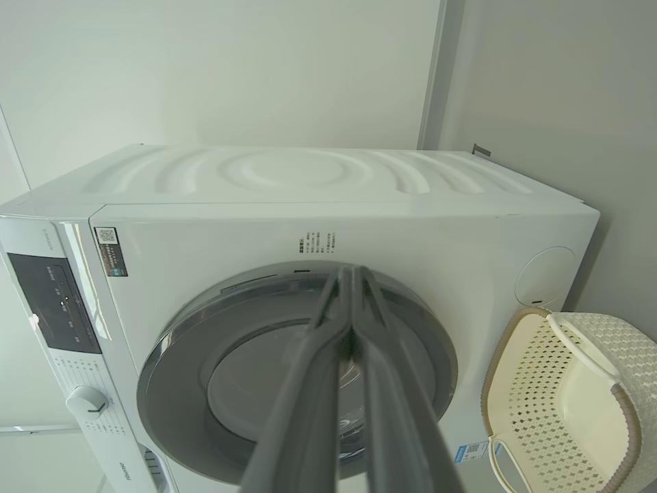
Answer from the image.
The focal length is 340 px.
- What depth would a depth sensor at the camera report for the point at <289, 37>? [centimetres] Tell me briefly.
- The distance between the lens and the point at <289, 37> is 74.4 cm.
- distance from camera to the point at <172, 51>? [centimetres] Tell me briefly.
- The point at <172, 51> lies at roughly 72.7 cm from the camera.
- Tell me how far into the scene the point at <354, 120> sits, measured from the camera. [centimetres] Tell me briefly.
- The camera sees the point at <354, 120> at a depth of 84.2 cm.
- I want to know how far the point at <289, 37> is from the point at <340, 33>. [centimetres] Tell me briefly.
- The Euclidean distance from the point at <289, 37> to the point at <340, 33> measures 11.6 cm.
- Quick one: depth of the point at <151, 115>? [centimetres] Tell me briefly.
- The camera sees the point at <151, 115> at a depth of 78.2 cm.
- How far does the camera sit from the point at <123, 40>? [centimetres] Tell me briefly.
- The point at <123, 40> sits 70.9 cm from the camera.
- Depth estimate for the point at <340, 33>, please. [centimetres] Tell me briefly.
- The range from the camera to the point at <340, 33> is 74.9 cm.
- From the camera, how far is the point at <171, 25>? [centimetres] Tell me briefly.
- The estimated depth of the point at <171, 25> from the camera is 70.8 cm.
